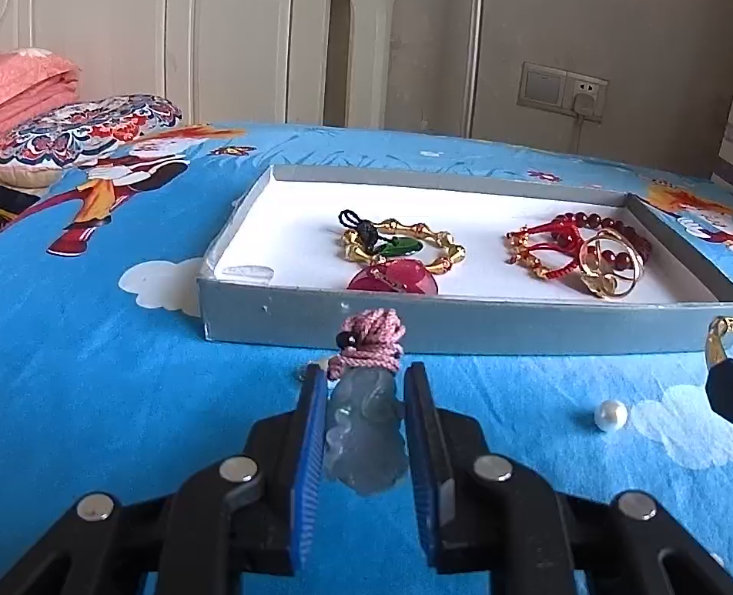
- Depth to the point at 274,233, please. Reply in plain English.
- From the lens, the point at 274,233 is about 295 millimeters away.
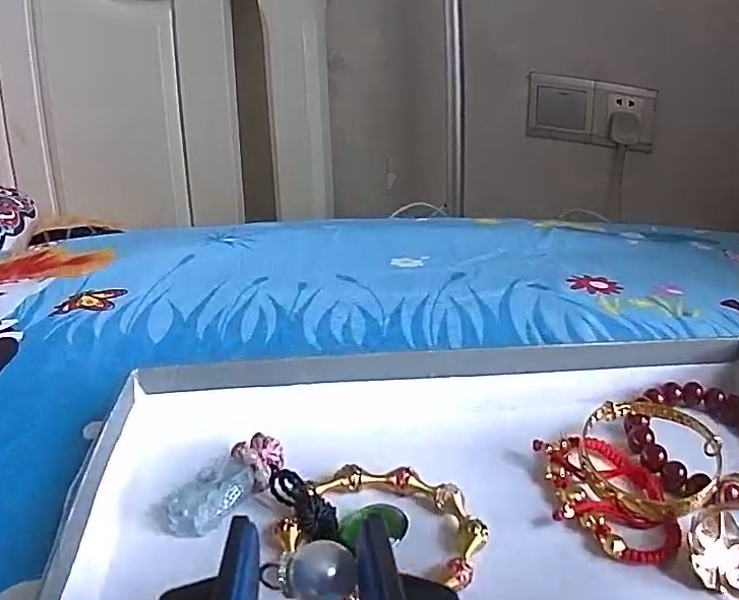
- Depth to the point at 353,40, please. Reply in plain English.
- From the lens, the point at 353,40 is about 785 millimeters away.
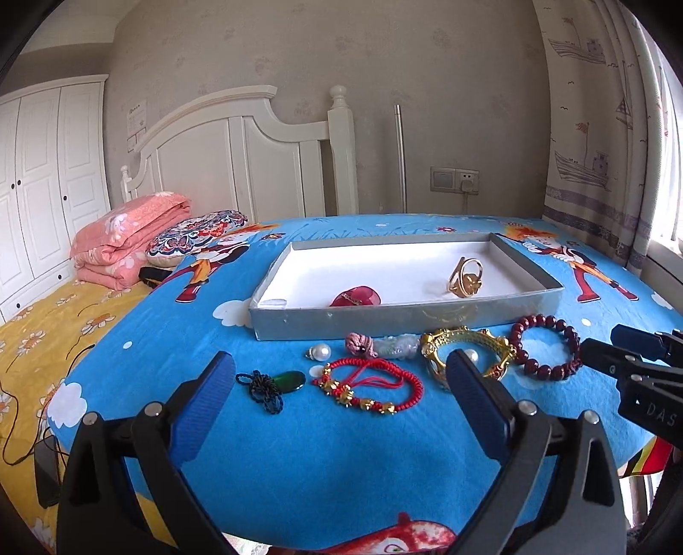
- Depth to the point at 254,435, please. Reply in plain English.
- From the lens, the point at 254,435 is about 132 millimeters away.
